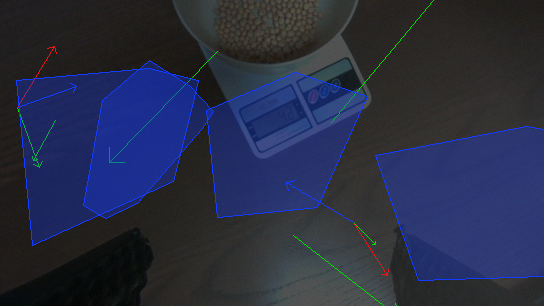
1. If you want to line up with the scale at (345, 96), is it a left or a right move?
Right for the scale at (345, 96).
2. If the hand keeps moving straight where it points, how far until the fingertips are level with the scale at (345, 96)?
Looks like 24.3 cm.
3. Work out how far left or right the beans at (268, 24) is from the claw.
I'd say 0.7 cm to the left.
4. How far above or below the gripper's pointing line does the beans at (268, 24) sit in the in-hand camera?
That's 6.7 cm up, gripper frame.
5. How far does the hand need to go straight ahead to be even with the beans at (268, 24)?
Approx. 25.1 cm.
